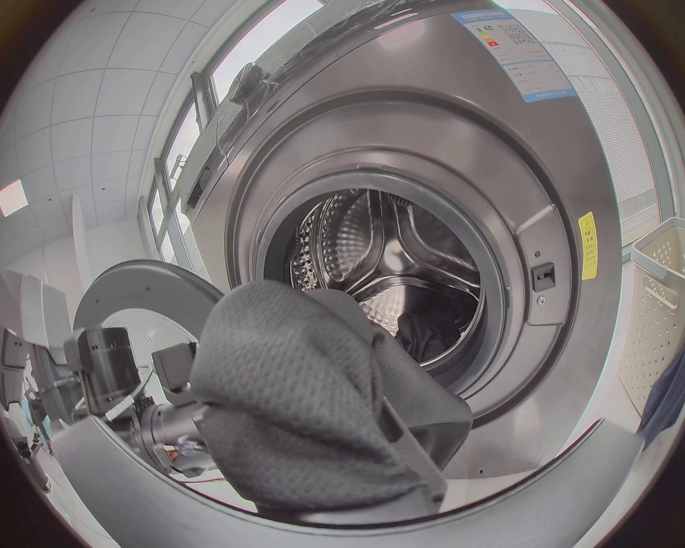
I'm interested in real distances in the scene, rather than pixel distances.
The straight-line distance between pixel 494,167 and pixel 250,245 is 29.2 cm.
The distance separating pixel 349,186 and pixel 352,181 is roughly 0.5 cm.
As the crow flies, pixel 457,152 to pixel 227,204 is 28.9 cm.
